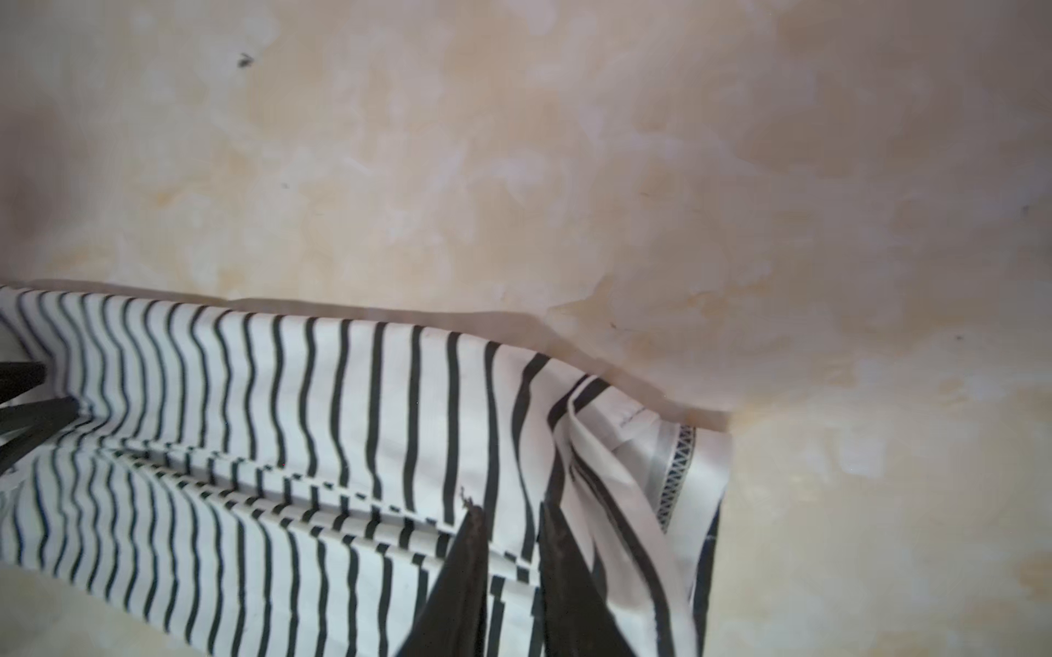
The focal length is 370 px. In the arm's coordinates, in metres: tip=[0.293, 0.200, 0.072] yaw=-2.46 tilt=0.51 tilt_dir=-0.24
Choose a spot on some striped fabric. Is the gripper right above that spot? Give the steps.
Striped fabric: at (246, 494)
Where the gripper would land: (547, 449)
Offset right in the picture ≈ -0.173 m
Offset up in the picture ≈ -0.051 m
Picture right, in the arm's axes = (cos(yaw), sin(yaw)) = (cos(-2.46), sin(-2.46)) = (-0.777, -0.630)
Picture up, in the arm's axes = (-sin(yaw), cos(yaw)) = (0.630, -0.777)
Move = offset right × picture right + offset up × picture up = -0.173 × (-0.777, -0.630) + (-0.051) × (0.630, -0.777) = (0.102, 0.149) m
New position = tip + move = (0.293, 0.200) + (0.102, 0.149) = (0.395, 0.349) m
Distance to move = √(0.102² + 0.149²) = 0.181 m
Lined up (within 0.02 m)? 0.181 ≥ 0.02, so no
